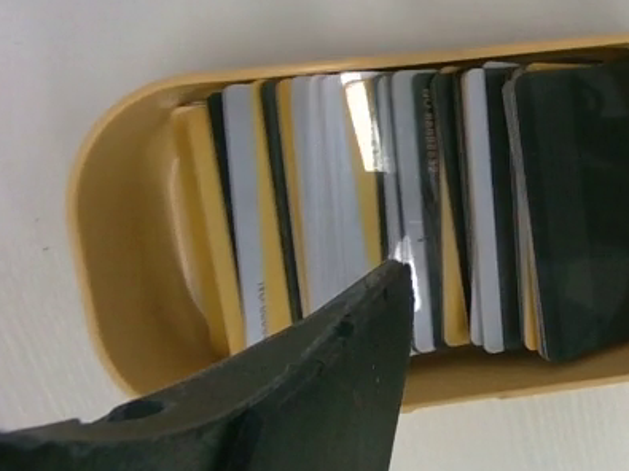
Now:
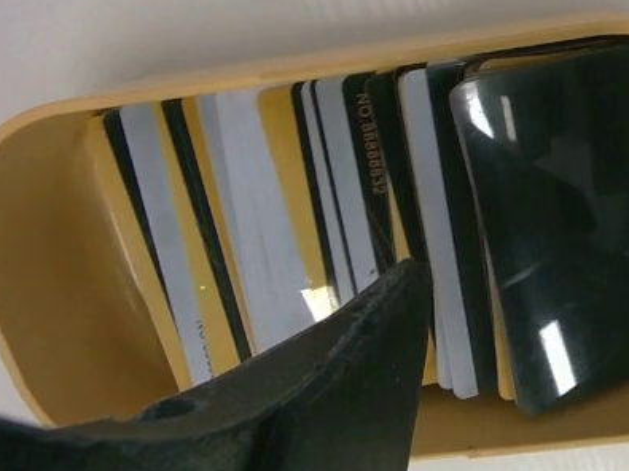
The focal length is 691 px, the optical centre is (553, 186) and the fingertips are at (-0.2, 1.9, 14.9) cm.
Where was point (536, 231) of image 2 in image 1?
[564, 212]
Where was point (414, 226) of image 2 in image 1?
[460, 203]
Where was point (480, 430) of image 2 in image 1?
[509, 375]
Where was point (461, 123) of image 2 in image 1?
[510, 114]
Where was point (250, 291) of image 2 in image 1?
[311, 258]
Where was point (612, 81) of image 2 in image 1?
[622, 89]
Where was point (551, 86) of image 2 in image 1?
[580, 90]
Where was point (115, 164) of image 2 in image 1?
[210, 139]
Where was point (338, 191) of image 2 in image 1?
[400, 170]
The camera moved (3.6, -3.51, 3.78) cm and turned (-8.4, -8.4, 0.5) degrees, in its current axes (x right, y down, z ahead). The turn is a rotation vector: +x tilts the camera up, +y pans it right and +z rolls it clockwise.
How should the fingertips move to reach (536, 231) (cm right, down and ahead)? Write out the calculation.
In image 1: (564, 212)
Lens distortion: small
Corrected for the turn = (564, 212) rotated by (8.4, 8.4, -0.5) degrees = (667, 109)
Parallax in x = 667 - 536 = 131 px
Pixels from centre = 667 - 553 = 114 px
Depth = (focal length × move right - pixels from centre × move ahead) / parallax = (691 × 3.6 - 114 × 3.78) / 131 = (2487.6 - 430.92) / 131 = 2056.68 / 131 = 15.7 cm
Right of the camera = (x - centre x) × depth / focal length = (536 - 553) × 15.7 / 691 = -0.4 cm
Down from the camera = (y - centre y) × depth / focal length = (231 - 186) × 15.7 / 691 = 1.0 cm
From the fingertips = (right, down, depth) - fingertips = (-0.4, 1.0, 15.7) - (-0.2, 1.9, 14.9) = (-0.2, -0.9, 0.8) cm
Is that point where the fingertips would close? maybe
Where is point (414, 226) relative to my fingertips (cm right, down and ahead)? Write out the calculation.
In image 1: (460, 203)
Lens distortion: small
Corrected for the turn = (460, 203) rotated by (8.4, 8.4, -0.5) degrees = (561, 102)
Parallax in x = 561 - 414 = 147 px
Pixels from centre = 561 - 553 = 8 px
Depth = (focal length × move right - pixels from centre × move ahead) / parallax = (691 × 3.6 - 8 × 3.78) / 147 = (2487.6 - 30.24) / 147 = 2457.36 / 147 = 16.7 cm
Right of the camera = (x - centre x) × depth / focal length = (414 - 553) × 16.7 / 691 = -3.4 cm
Down from the camera = (y - centre y) × depth / focal length = (226 - 186) × 16.7 / 691 = 1.0 cm
From the fingertips = (right, down, depth) - fingertips = (-3.4, 1.0, 16.7) - (-0.2, 1.9, 14.9) = (-3.2, -0.9, 1.8) cm
Is that point where the fingertips would close? no
